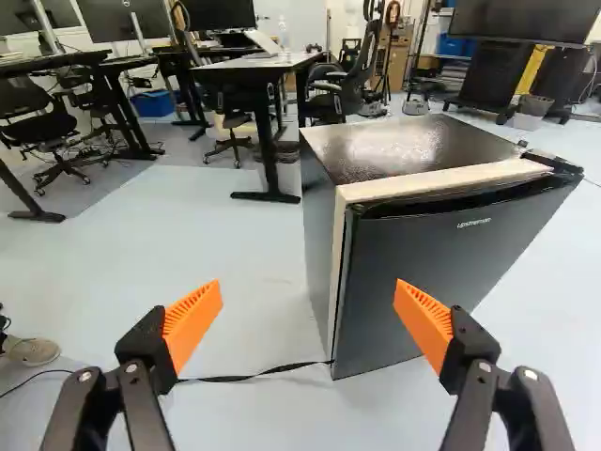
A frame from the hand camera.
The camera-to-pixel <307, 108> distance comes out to 2.03m.
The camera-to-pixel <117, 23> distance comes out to 1.52m.
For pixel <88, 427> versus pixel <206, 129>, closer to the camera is pixel <88, 427>.
